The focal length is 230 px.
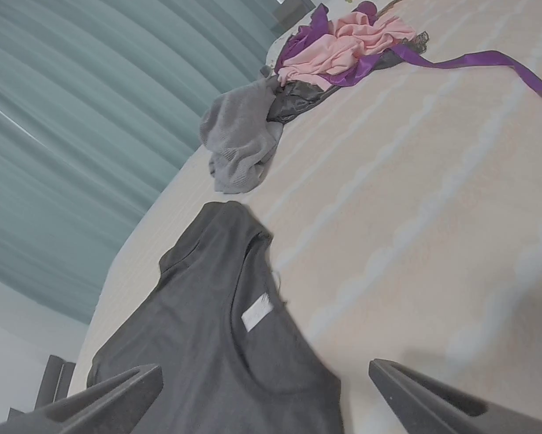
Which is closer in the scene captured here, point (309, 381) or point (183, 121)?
point (309, 381)

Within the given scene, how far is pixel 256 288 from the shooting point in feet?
0.702

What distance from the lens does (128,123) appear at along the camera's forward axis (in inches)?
51.06

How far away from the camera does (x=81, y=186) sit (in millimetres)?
1349

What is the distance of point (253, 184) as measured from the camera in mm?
352

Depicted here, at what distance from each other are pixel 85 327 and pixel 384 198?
2992 millimetres

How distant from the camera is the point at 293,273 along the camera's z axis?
0.647 ft

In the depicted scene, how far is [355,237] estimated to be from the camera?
6.91 inches

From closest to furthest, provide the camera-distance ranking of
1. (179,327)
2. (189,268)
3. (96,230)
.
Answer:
(179,327)
(189,268)
(96,230)

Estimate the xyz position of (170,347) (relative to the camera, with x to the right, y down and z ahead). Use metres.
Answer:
(-0.131, 0.166, 0.248)

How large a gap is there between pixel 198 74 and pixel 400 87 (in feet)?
4.662

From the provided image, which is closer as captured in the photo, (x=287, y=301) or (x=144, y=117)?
(x=287, y=301)

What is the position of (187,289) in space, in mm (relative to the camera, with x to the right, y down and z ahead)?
(-122, 102, 305)

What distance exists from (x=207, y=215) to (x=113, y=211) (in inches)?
61.82

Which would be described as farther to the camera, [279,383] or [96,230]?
[96,230]

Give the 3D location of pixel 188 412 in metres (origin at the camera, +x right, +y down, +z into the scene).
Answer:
(-0.079, 0.184, 0.161)

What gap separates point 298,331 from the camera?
15.6 cm

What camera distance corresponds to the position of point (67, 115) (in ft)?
3.693

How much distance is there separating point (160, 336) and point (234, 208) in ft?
0.710

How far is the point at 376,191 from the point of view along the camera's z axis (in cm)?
18.9

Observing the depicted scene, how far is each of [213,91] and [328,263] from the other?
153.7 cm

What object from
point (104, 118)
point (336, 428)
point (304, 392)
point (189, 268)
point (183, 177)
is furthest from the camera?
point (104, 118)

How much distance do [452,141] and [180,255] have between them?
382 millimetres
